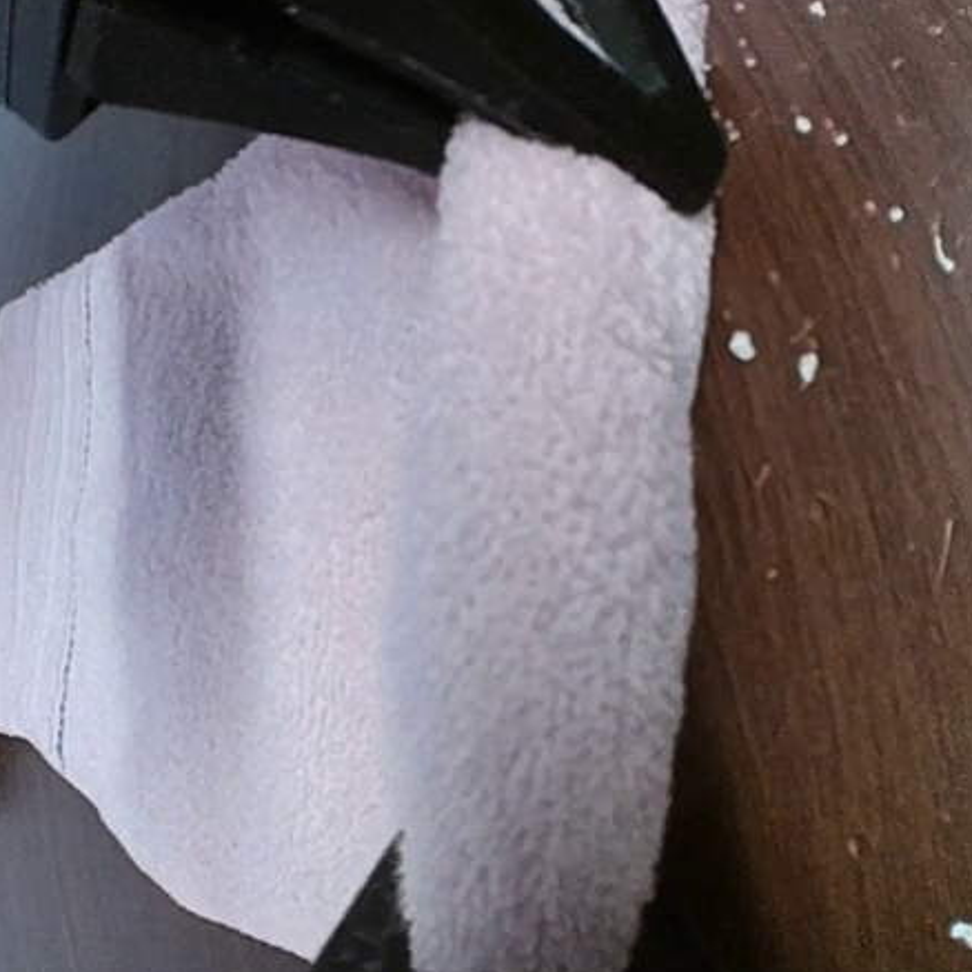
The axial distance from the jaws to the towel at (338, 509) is 0.041 m.
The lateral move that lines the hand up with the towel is 0.029 m to the left.
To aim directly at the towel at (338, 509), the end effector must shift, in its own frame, up.
